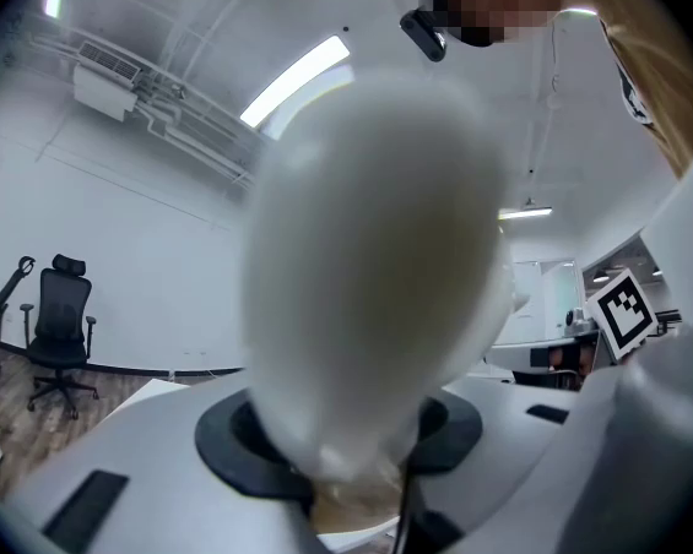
depth of the point at (220,134)
7 feet.
How far is the point at (194,168) from me, looking through this camera?
6 feet.
Could you estimate how far the point at (174,208) is from the camera?
6 feet.
camera to the point at (214,134) distance pls
6 feet.
Of the point at (214,183) and the soap dish @ (363,246), which has the smaller depth?
The soap dish @ (363,246).
